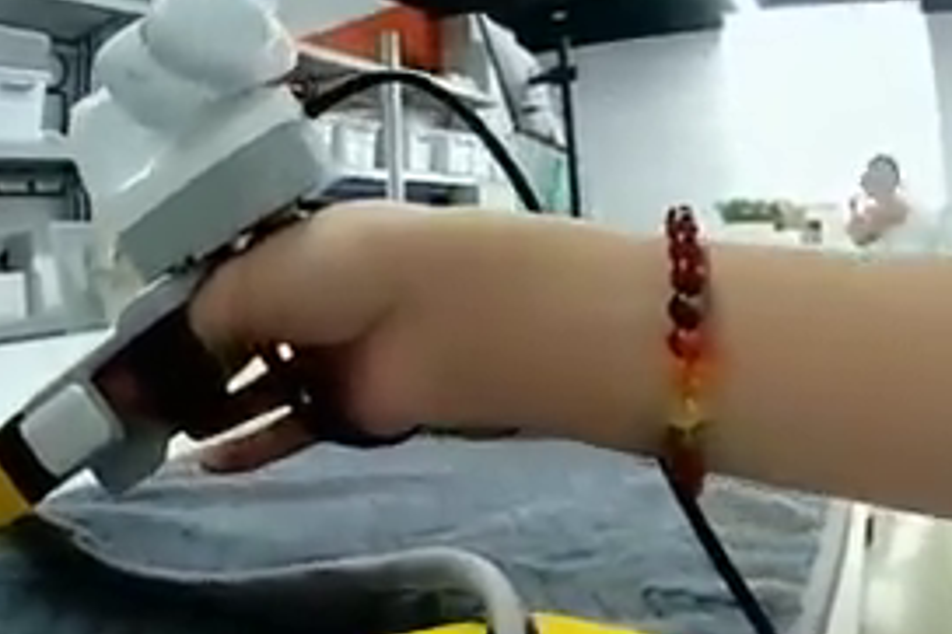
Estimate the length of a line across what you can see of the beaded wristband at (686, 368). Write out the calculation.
Real size ~ 6.8 cm
Edges: (684, 492), (689, 208)
Size in pixels = sqrt((689 - 684)**2 + (492 - 208)**2) = 284 px
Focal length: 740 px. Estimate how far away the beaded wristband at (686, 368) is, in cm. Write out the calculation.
Distance from the camera = focal length * real size / size in pixels = 740 * 6.8 / 284 = 17.7 cm
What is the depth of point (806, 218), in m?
3.574
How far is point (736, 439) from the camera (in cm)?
15.9
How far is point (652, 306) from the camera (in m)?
0.165
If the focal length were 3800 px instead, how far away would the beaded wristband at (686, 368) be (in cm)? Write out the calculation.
Distance from the camera = focal length * real size / size in pixels = 3800 * 6.8 / 284 = 91.0 cm
